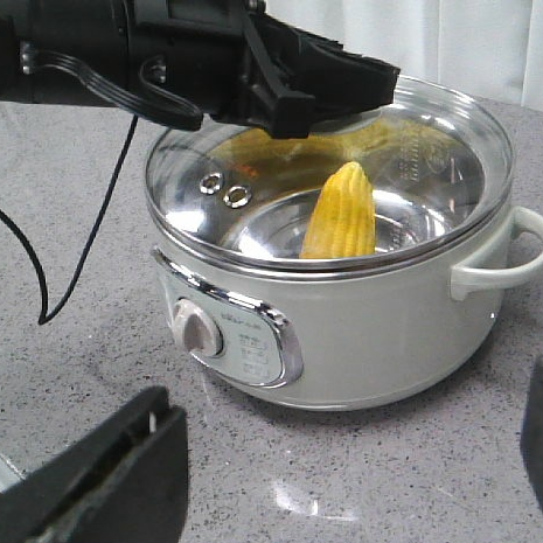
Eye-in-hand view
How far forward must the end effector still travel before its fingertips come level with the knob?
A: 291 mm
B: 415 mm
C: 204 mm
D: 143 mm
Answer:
C: 204 mm
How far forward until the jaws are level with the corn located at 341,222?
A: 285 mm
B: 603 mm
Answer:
A: 285 mm
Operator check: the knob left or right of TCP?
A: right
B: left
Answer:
B: left
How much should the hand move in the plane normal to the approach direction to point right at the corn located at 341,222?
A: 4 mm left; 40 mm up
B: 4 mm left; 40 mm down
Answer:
B: 4 mm left; 40 mm down
